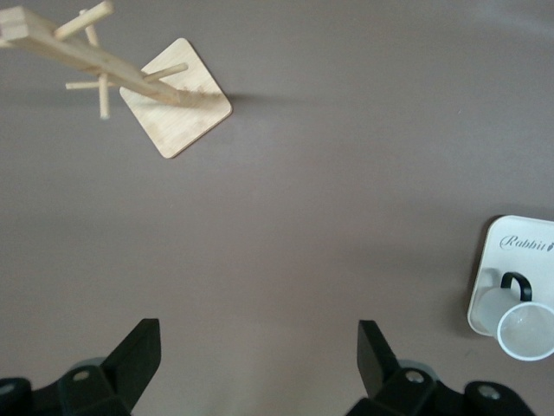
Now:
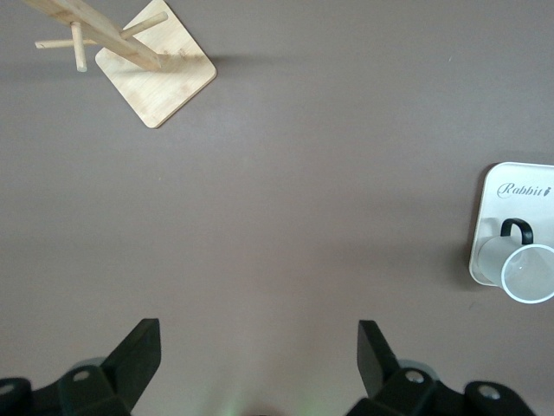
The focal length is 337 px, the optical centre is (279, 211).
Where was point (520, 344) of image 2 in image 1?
hidden
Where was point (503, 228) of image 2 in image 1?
[503, 280]
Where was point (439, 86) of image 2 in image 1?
[447, 136]
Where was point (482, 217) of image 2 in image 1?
[483, 266]
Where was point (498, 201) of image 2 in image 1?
[500, 252]
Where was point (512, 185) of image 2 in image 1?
[516, 237]
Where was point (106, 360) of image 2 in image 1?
on the gripper
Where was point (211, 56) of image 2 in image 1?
[228, 94]
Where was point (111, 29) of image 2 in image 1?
[135, 75]
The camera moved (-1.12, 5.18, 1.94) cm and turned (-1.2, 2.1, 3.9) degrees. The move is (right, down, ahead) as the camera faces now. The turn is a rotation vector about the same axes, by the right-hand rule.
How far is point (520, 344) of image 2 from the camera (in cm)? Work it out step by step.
Same point in image 1: hidden, so can't triangulate
Depth ≈ 62.8 cm
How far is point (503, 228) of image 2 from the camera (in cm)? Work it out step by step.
Same point in image 1: (503, 280)
Lens distortion: small
With the camera's turn undone = (503, 280) rotated by (1.2, -2.1, -3.9) degrees = (489, 257)
Shift in y = 257 − 228 = 29 px
Pixels from centre = 257 − 211 = 46 px
Depth = (focal length × move down − pixels from centre × move ahead) / shift = (337 × 5.18 − 46 × 1.94) / 29 = (1745.66 − 89.24) / 29 = 1656.42 / 29 = 57.1 cm
